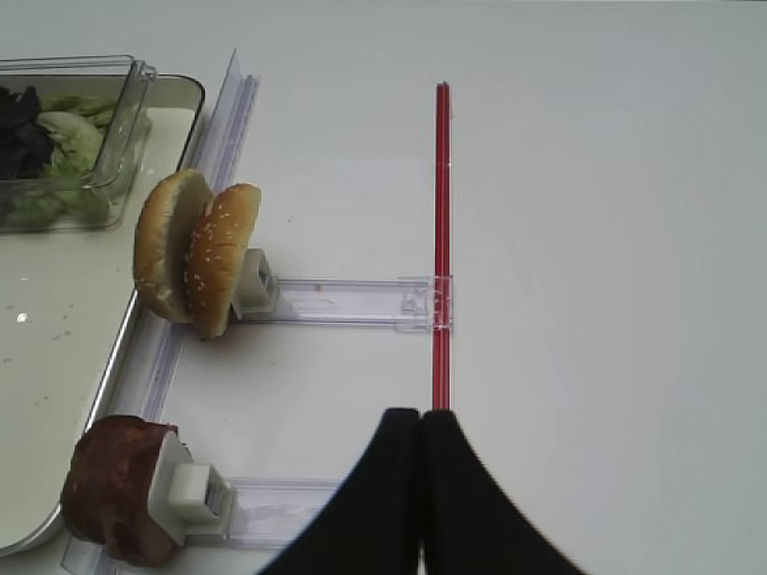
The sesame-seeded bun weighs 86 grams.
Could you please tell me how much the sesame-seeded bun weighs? 86 grams
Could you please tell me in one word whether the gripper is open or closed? Closed
In the approach direction, what's the distance between the fingertips and the long cream-white metal-rimmed tray near 65,408? 0.216 m
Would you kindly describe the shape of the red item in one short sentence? It is a long, thin, straight strip.
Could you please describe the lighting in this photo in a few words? Fairly even, slightly dim lighting
